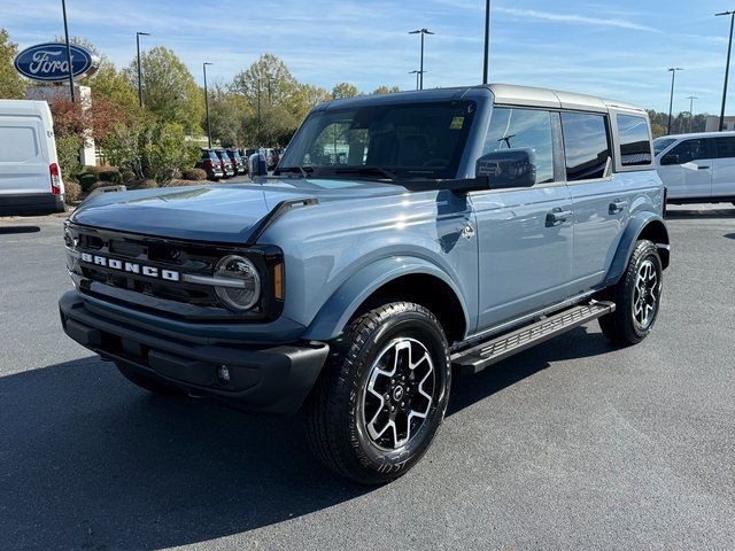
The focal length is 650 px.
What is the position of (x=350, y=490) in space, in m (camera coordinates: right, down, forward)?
(-0.08, 1.06, 3.18)

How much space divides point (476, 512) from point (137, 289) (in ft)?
6.33

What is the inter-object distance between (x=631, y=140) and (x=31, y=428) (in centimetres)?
497

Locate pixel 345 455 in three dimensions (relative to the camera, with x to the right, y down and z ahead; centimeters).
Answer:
(-10, 82, 296)

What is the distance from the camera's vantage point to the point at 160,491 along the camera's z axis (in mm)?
3158

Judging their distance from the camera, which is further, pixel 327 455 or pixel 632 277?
pixel 632 277

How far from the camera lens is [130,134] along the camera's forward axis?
22.0 m

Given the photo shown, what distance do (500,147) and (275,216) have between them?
1.79 m

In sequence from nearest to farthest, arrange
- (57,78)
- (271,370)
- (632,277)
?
1. (271,370)
2. (632,277)
3. (57,78)

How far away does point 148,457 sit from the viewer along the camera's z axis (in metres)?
3.52

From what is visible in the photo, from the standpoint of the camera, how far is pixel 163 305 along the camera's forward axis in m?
3.01

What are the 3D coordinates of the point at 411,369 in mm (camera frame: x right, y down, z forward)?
(225, 476, 3285)

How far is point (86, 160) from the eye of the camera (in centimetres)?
3359

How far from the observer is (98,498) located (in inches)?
121

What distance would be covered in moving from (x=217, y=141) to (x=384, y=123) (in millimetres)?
67187

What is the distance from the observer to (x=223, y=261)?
276 cm

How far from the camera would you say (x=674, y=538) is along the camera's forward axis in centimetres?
275

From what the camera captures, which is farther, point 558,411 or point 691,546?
point 558,411

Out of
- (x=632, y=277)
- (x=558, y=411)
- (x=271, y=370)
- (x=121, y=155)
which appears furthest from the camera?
(x=121, y=155)

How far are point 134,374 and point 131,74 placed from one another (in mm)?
65450

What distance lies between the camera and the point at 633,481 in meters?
3.23

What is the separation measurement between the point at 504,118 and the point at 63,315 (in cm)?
285

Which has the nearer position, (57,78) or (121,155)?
(121,155)
